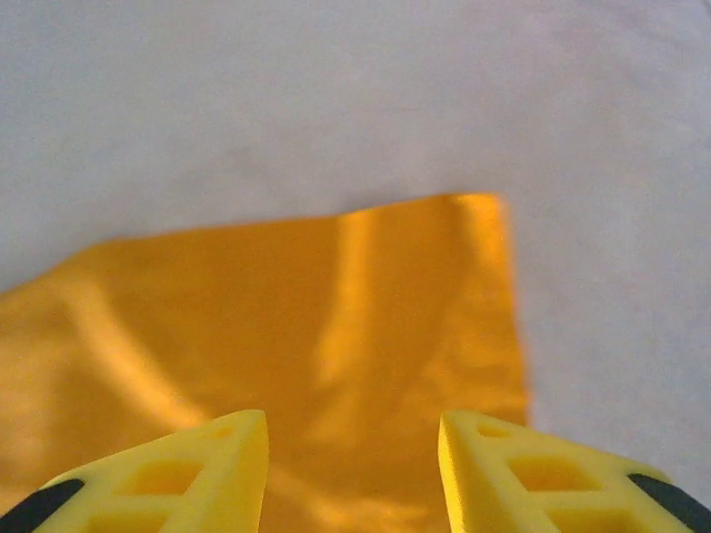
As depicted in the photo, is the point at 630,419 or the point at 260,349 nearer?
the point at 260,349

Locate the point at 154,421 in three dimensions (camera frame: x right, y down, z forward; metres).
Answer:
(-0.082, 0.065, 0.183)

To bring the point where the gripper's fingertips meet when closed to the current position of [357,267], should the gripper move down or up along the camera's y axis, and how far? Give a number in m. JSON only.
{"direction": "up", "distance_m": 0.036}

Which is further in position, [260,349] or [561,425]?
[561,425]

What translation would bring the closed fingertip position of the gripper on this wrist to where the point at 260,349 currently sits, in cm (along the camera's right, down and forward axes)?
(-3.9, 0.0, 9.5)

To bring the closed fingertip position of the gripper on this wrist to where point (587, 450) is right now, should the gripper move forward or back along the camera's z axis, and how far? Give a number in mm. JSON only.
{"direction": "back", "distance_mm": 22}

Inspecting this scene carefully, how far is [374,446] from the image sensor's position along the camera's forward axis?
202 millimetres

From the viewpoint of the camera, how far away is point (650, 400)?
231 millimetres

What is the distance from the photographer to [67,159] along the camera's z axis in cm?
17.5

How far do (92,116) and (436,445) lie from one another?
8.27 inches

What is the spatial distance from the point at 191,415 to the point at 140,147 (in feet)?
0.377

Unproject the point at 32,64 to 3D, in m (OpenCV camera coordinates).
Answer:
(-0.126, -0.081, 0.171)

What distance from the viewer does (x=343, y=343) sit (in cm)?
19.6

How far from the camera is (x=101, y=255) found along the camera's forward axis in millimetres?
177

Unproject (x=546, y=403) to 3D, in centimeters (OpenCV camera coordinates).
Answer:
(10.0, 6.9, 22.0)

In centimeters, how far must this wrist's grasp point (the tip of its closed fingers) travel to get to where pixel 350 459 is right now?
11.9

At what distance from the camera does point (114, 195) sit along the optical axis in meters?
0.179

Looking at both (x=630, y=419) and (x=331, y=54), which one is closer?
(x=331, y=54)

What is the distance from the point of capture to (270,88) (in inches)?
7.41

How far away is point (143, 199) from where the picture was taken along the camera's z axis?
181mm

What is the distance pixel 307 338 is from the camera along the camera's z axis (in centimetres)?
19.2

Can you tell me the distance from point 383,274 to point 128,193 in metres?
0.114

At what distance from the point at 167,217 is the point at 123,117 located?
44 millimetres

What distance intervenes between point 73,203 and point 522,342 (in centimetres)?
21.2

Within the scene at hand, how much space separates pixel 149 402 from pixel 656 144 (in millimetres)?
275
